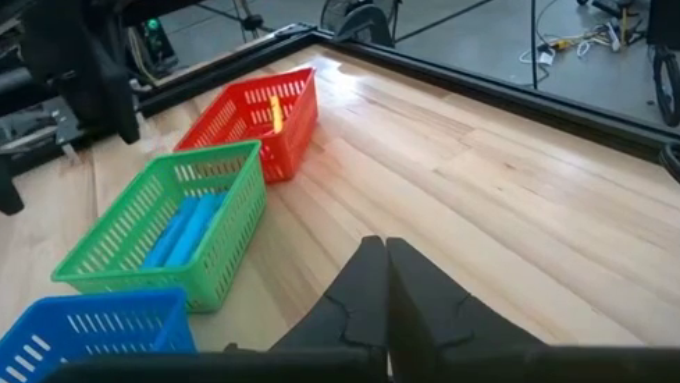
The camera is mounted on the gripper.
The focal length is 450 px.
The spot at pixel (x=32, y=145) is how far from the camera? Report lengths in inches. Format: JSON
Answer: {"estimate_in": 27.0}
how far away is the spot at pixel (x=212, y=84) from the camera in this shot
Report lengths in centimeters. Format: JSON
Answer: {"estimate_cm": 72.6}
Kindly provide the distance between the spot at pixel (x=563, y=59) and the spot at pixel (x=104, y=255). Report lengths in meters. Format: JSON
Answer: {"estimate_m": 2.558}
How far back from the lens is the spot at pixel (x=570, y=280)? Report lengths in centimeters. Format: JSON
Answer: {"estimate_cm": 26.4}
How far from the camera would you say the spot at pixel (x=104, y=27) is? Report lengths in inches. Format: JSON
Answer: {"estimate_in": 9.2}
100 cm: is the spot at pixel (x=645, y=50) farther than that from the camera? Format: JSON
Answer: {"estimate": true}
